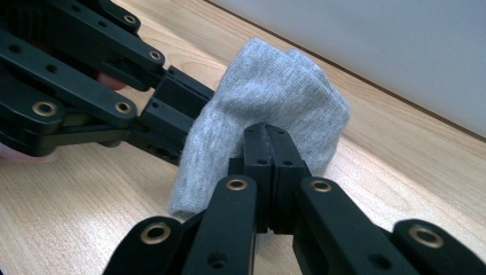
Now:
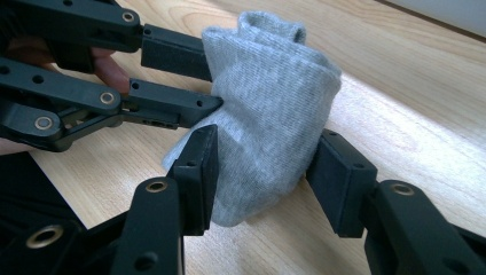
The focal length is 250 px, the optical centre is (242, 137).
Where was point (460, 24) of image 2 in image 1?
[428, 107]
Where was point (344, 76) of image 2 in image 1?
[339, 137]
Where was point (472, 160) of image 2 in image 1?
[459, 225]
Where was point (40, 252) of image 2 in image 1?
on the gripper
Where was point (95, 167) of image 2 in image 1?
[49, 208]
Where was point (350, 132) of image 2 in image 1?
[348, 189]
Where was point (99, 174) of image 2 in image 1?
[52, 217]
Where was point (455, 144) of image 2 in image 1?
[442, 208]
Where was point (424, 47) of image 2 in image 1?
[403, 121]
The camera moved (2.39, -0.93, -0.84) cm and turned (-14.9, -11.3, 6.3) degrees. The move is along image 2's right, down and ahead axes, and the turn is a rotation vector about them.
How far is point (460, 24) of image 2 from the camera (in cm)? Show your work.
In image 1: (428, 107)
Lens distortion: small
Corrected for the turn = (428, 107) rotated by (14.9, 11.3, -6.3) degrees = (533, -8)
Disparity in x = 533 - 460 = 73 px
Pixels from centre = 533 - 242 = 291 px
Depth = (focal length · move right - pixels from centre · move ahead) / disparity = (250 · 2.39 - 291 · (-0.84)) / 73 = (597.5 - (-244.44)) / 73 = 841.94 / 73 = 11.5 cm
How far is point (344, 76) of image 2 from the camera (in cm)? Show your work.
In image 1: (339, 137)
Lens distortion: small
Corrected for the turn = (339, 137) rotated by (14.9, 11.3, -6.3) degrees = (403, 51)
Disparity in x = 403 - 344 = 59 px
Pixels from centre = 403 - 242 = 161 px
Depth = (focal length · move right - pixels from centre · move ahead) / disparity = (250 · 2.39 - 161 · (-0.84)) / 59 = (597.5 - (-135.24)) / 59 = 732.74 / 59 = 12.4 cm
